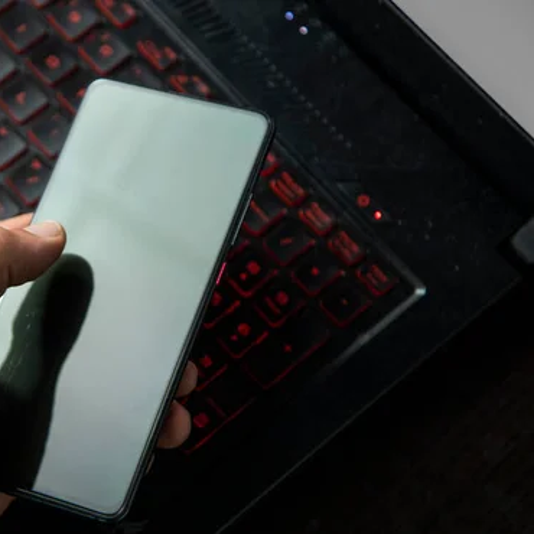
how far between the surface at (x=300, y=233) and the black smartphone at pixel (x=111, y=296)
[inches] It's about 3.1 in.
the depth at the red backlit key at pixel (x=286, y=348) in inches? Its depth is about 18.2 in.
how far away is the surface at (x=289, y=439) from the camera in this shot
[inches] Estimated at 18.1 in.
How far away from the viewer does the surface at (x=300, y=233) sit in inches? It's 18.5 in away.
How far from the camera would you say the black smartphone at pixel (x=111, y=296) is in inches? The depth is 17.7 in.
